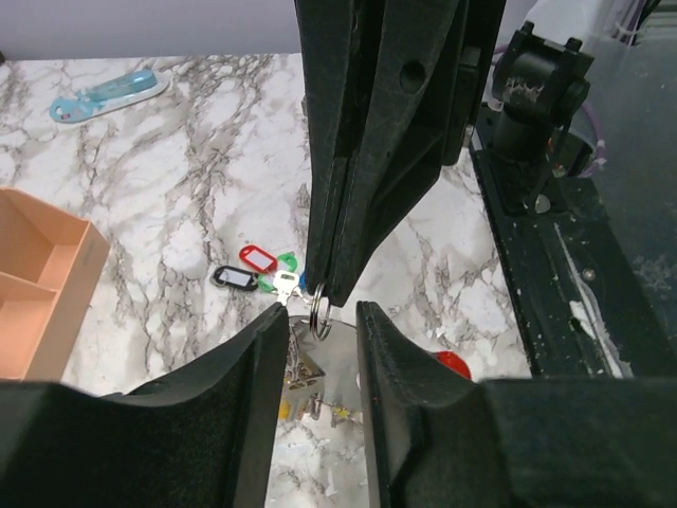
Query: Say the depth of the point at (x=571, y=207). In millimetres, please. Use a full sentence.
Result: In this image, the depth of the point at (x=571, y=207) is roughly 465 millimetres.
Query: Give the depth of the point at (x=534, y=84) relative to the camera. In millimetres, please. Use a full sentence.
Result: Looking through the camera, the point at (x=534, y=84) is about 399 millimetres away.
Query: Compute the depth of the point at (x=485, y=225) in camera coordinates. In millimetres, please. Use a full sentence.
Result: In camera coordinates, the point at (x=485, y=225) has a depth of 455 millimetres.
Query: Tell me how far it is between the point at (x=571, y=207) and the point at (x=353, y=85). In millimetres, please. Use a full sentence.
Result: The distance of the point at (x=571, y=207) from the point at (x=353, y=85) is about 419 millimetres.
Query: What's the camera depth reading for the point at (x=123, y=147) (millimetres)? Use a full sentence.
Result: Relative to the camera, the point at (x=123, y=147) sits at a depth of 540 millimetres.
Query: For my depth test, please say which of the point at (x=476, y=379) and the point at (x=353, y=85) is the farther object. Use a full sentence.
Result: Comparing the point at (x=353, y=85) and the point at (x=476, y=379), the more distant object is the point at (x=476, y=379).
Query: Work out how far the point at (x=452, y=329) is from the point at (x=123, y=147). In millimetres, please. Use a full sentence.
Result: A string stretched from the point at (x=452, y=329) to the point at (x=123, y=147) would measure 470 millimetres.
Query: Range to the point at (x=452, y=329) (millimetres)? Use a full sentence.
Result: The point at (x=452, y=329) appears at a camera distance of 386 millimetres.
